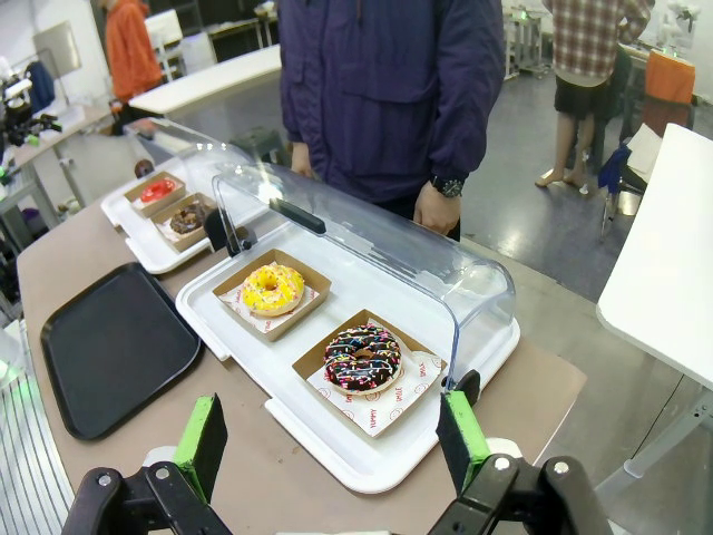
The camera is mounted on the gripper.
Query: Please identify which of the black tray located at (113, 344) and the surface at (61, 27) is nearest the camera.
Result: The black tray located at (113, 344).
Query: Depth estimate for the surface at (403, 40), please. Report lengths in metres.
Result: Approximately 0.613 m.
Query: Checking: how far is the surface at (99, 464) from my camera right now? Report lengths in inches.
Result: Approximately 16.5 in.
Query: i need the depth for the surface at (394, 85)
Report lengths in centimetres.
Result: Approximately 66.7 cm.
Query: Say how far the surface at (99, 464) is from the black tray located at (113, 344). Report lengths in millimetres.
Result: Approximately 218 mm.
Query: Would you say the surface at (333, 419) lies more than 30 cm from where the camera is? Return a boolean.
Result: True
